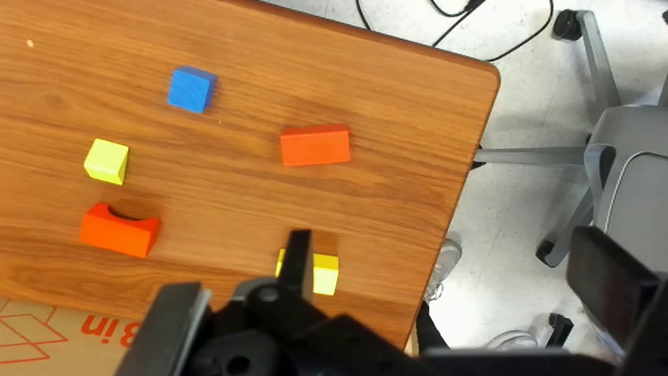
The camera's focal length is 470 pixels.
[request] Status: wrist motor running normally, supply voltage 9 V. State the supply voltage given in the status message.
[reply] The supply voltage is 9 V.
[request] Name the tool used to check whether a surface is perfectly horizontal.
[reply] A spirit level is used to check whether a surface is horizontal.
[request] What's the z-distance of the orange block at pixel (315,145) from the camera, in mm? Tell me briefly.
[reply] Looking through the camera, the orange block at pixel (315,145) is about 402 mm away.
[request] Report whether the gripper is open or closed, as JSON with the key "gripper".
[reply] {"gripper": "open"}
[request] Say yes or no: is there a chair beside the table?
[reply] Yes, a gray chair.
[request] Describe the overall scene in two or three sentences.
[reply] A wooden tabletop holds several colored blocks, with a black gripper reaching in from the bottom of the view. Beyond the table edge there is a pale floor with cables and a gray chair.
